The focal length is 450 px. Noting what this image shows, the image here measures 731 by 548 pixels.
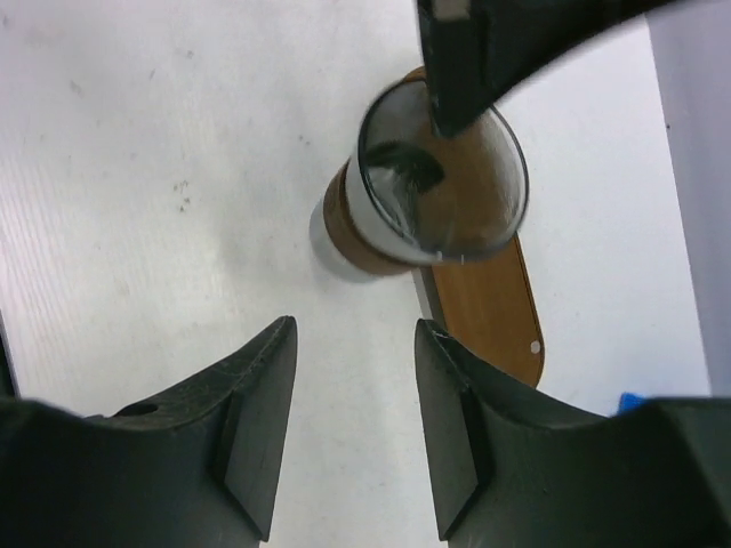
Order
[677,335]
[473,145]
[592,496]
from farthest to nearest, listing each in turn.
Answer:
[677,335] > [473,145] > [592,496]

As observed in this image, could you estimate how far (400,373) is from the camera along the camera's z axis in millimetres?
381

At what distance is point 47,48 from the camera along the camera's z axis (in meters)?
0.29

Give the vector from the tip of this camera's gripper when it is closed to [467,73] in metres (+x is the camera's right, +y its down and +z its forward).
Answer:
(0.043, -0.095, 0.023)

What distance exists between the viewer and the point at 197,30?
1.069 ft

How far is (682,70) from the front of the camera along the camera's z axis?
1.857ft

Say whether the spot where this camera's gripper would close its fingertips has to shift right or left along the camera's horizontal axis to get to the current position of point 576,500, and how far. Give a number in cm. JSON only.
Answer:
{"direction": "right", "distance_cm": 2.5}

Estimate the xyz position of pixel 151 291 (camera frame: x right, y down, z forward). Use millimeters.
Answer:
(-144, 13, 304)

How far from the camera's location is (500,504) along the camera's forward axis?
0.211ft

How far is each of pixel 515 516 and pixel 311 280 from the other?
29.9 cm

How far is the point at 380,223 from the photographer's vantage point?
182 millimetres

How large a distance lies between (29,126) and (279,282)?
18.8 cm

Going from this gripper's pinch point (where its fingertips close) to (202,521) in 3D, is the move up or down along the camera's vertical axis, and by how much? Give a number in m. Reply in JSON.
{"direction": "down", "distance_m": 0.019}

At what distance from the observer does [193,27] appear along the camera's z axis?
1.066ft

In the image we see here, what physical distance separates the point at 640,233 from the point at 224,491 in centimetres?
58.1

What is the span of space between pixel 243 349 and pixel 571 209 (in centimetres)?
45.5

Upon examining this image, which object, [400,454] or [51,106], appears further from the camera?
[400,454]

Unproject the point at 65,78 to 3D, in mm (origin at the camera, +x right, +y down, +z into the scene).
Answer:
(-194, -127, 290)

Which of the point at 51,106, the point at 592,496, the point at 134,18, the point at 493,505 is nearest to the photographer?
the point at 592,496

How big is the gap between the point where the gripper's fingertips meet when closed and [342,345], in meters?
0.22

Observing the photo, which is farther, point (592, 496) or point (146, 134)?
point (146, 134)

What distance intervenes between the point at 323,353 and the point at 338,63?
0.783 feet

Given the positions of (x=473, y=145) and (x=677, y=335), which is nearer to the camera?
(x=473, y=145)

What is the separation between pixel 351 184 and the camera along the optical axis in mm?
200

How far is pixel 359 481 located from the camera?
360 millimetres

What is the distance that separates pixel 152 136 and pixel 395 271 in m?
0.20

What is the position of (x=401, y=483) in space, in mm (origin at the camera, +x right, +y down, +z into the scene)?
(32, 178, 376)
